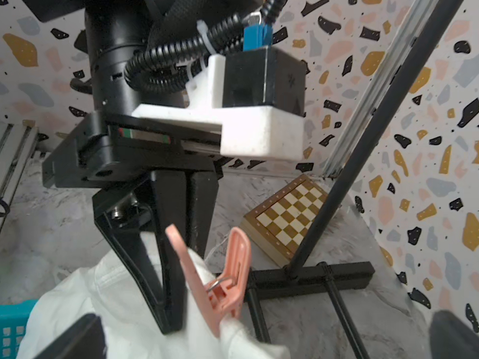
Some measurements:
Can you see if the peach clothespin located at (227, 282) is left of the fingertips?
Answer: yep
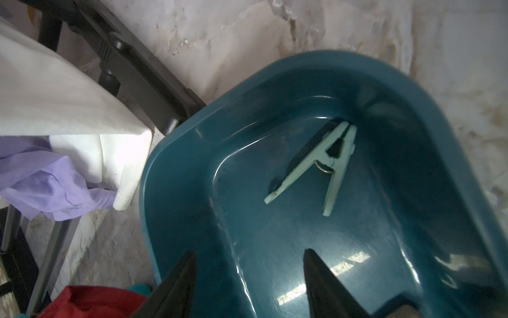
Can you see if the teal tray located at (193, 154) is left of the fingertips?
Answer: yep
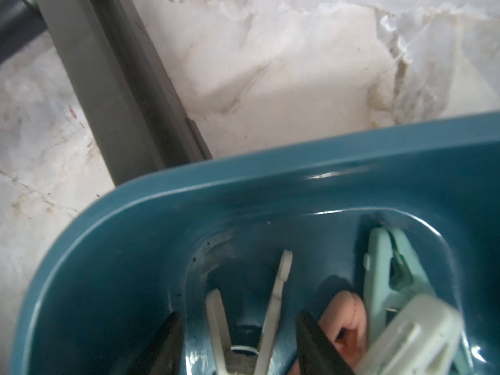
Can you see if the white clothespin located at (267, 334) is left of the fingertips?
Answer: nope
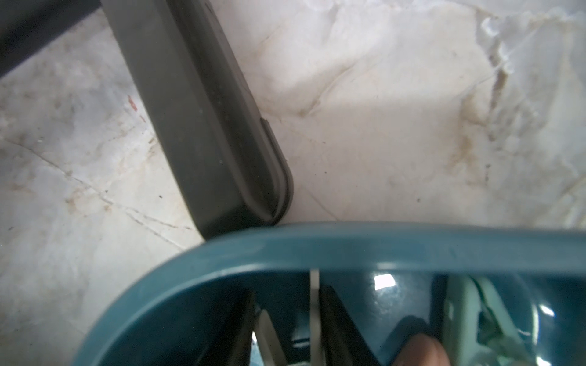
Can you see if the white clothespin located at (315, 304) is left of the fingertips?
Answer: nope
